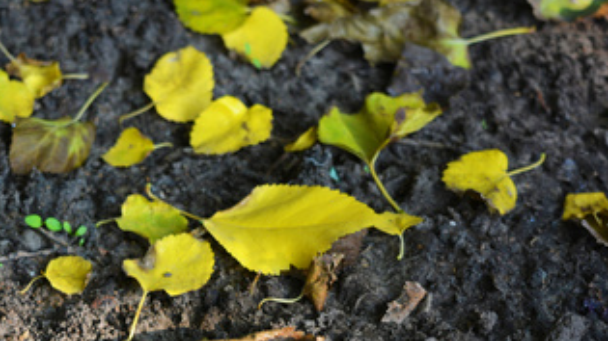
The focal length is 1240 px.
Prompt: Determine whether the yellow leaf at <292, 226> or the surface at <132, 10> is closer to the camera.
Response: The yellow leaf at <292, 226>.

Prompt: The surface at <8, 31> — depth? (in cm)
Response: 65.6 cm.

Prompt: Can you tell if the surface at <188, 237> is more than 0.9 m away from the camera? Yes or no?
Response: No.

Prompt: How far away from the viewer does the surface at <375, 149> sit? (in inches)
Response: 23.7 in.

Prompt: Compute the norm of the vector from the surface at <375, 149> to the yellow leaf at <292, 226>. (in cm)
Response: 7.8 cm.

